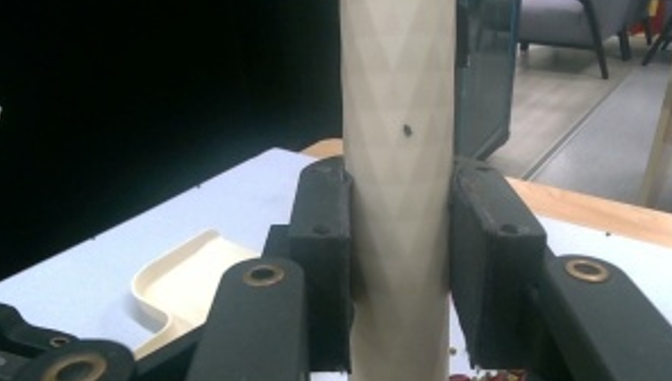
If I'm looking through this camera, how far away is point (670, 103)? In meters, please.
About 1.336 meters from the camera.

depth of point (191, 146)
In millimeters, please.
Estimated at 1050 millimeters.

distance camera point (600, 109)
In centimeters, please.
The depth is 259.2 centimeters.

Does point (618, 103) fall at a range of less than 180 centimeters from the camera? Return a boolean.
False

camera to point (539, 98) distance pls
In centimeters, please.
About 282.6 centimeters.

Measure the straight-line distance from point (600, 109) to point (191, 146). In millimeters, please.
2338 millimeters

